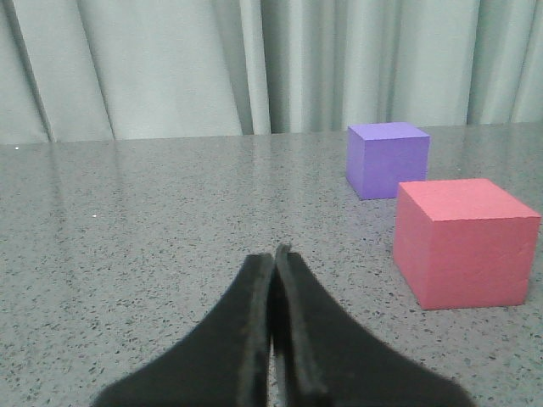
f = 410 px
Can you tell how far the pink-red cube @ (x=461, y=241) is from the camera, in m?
approximately 0.229 metres
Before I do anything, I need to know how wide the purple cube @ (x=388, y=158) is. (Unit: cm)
approximately 8.2 centimetres
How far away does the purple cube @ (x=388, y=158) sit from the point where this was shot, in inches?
approximately 15.0 inches
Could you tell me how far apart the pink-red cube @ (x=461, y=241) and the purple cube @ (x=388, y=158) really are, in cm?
approximately 16.2 centimetres
